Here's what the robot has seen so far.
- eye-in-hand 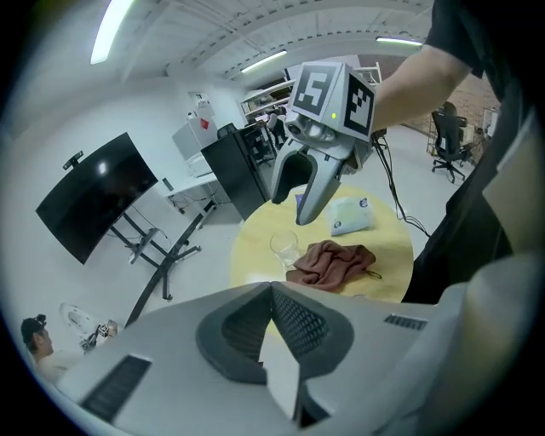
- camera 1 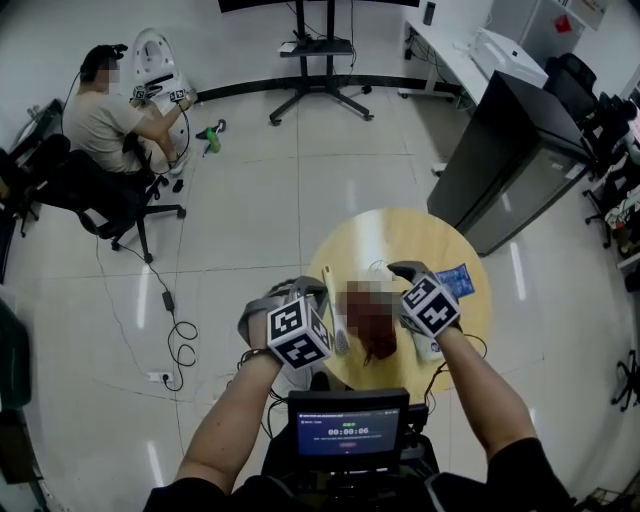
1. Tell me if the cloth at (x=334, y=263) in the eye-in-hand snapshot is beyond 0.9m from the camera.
No.
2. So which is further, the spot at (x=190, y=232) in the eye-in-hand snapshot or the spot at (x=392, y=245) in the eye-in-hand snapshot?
The spot at (x=190, y=232) in the eye-in-hand snapshot.
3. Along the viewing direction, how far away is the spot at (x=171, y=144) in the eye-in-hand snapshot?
About 2.45m.
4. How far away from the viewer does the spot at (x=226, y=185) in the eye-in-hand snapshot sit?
About 1.52m.
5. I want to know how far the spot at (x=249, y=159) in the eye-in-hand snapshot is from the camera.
About 1.20m.
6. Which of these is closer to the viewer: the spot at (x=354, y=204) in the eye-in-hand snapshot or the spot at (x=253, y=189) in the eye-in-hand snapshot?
The spot at (x=354, y=204) in the eye-in-hand snapshot.
